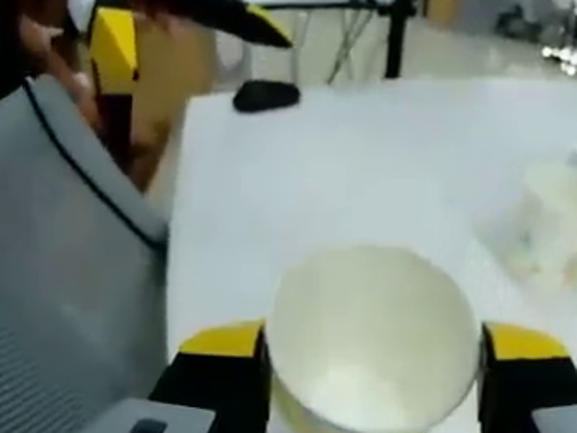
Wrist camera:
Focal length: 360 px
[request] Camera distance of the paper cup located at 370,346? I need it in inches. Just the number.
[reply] 4
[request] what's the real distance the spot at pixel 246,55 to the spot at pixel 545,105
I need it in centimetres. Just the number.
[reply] 178
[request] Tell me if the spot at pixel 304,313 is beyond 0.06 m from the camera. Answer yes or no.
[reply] yes
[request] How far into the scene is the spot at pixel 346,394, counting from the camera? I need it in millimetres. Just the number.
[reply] 88
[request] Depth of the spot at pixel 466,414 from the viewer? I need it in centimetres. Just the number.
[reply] 17
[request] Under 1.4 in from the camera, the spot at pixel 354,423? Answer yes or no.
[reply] no
